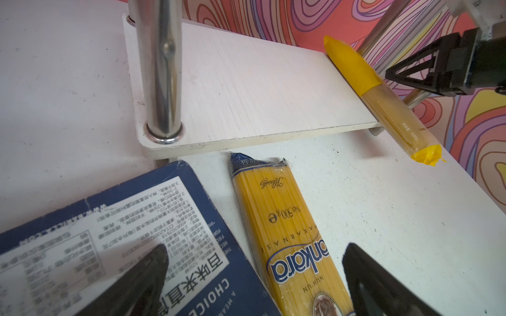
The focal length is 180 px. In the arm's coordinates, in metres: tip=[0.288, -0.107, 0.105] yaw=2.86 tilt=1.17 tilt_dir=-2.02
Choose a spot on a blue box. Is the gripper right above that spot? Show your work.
Blue box: at (109, 218)
Spot straight below the gripper: (238, 263)
Offset right in the picture ~ -0.077 m
Offset up in the picture ~ 0.015 m
Picture right, in the arm's axes = (cos(yaw), sin(yaw)) = (cos(2.86), sin(2.86)) = (-0.961, 0.278)
Picture up, in the arm's axes = (-sin(yaw), cos(yaw)) = (-0.278, -0.961)
Move = offset right * picture right + offset up * picture up = -0.077 * (-0.961, 0.278) + 0.015 * (-0.278, -0.961) = (0.070, -0.036) m
Goal = tip + move = (0.288, -0.107) + (0.070, -0.036) = (0.358, -0.143) m
Length of the move = sqrt(0.070**2 + (-0.036)**2) = 0.079 m
Lined up (within 0.02 m)? 0.079 >= 0.02, so no
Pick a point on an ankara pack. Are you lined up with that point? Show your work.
Ankara pack: at (273, 208)
Spot straight below the gripper: (238, 263)
Offset right in the picture ~ 0.052 m
Offset up in the picture ~ 0.060 m
Picture right, in the arm's axes = (cos(yaw), sin(yaw)) = (cos(2.86), sin(2.86)) = (-0.961, 0.278)
Picture up, in the arm's axes = (-sin(yaw), cos(yaw)) = (-0.278, -0.961)
Move = offset right * picture right + offset up * picture up = 0.052 * (-0.961, 0.278) + 0.060 * (-0.278, -0.961) = (-0.067, -0.043) m
Goal = tip + move = (0.288, -0.107) + (-0.067, -0.043) = (0.221, -0.150) m
Length of the move = sqrt((-0.067)**2 + (-0.043)**2) = 0.080 m
Lined up (within 0.02 m)? 0.080 >= 0.02, so no
